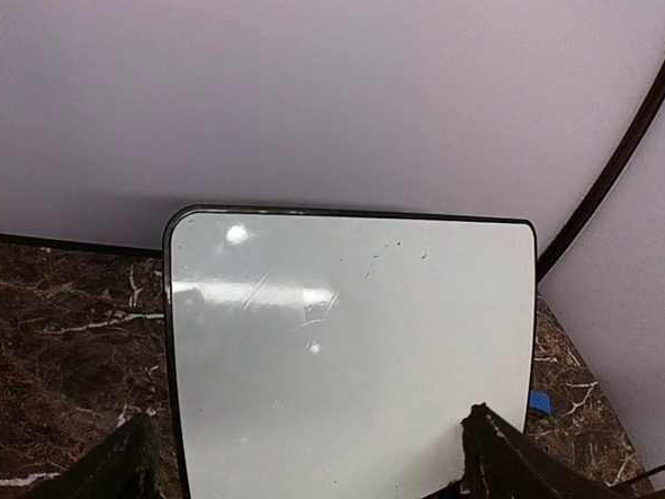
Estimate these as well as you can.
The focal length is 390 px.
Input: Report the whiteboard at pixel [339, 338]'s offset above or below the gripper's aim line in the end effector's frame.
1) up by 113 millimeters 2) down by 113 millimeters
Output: 2
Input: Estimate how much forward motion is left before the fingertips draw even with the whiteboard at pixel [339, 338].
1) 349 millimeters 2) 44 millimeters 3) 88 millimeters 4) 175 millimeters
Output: 4
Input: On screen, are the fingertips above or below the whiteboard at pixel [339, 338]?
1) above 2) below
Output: 2
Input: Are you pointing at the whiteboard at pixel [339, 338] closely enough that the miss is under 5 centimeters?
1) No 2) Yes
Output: 1
